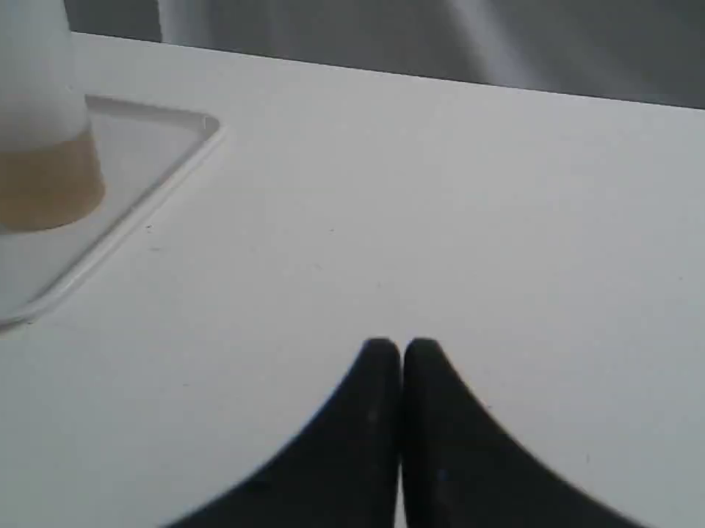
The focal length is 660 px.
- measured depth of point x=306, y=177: 489 millimetres
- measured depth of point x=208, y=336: 357 millimetres
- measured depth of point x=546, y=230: 435 millimetres
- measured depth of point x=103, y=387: 327 millimetres
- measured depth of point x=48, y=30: 361 millimetres
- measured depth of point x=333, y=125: 553 millimetres
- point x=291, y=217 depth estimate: 449 millimetres
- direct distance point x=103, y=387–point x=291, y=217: 170 millimetres
